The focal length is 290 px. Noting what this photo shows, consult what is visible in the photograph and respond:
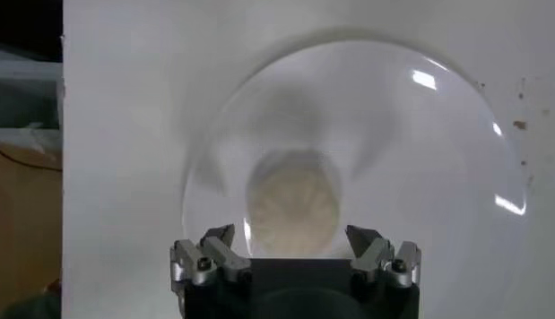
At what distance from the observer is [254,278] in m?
0.149

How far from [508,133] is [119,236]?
0.399m

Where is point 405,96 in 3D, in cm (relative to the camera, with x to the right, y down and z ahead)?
(12.0, -5.9, 27.3)

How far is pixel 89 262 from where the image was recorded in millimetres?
269

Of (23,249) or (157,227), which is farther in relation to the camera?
(23,249)

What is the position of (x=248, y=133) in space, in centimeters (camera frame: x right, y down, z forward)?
(-2.6, -2.3, 26.6)

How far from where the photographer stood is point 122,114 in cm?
27.0

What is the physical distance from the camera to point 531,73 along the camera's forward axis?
11.79 inches

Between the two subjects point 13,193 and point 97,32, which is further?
point 13,193

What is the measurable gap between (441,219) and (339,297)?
8.35 inches

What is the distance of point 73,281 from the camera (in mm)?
268

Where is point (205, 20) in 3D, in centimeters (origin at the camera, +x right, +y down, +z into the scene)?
(-6.7, -13.1, 27.5)

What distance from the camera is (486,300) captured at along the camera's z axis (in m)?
0.295

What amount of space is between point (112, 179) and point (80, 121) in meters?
0.061

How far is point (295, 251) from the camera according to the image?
28.0cm

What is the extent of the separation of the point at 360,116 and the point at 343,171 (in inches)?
2.16

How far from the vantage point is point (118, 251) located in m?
0.271

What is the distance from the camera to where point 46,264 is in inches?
32.72

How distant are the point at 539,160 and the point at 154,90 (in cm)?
39.3

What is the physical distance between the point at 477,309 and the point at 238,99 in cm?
31.6
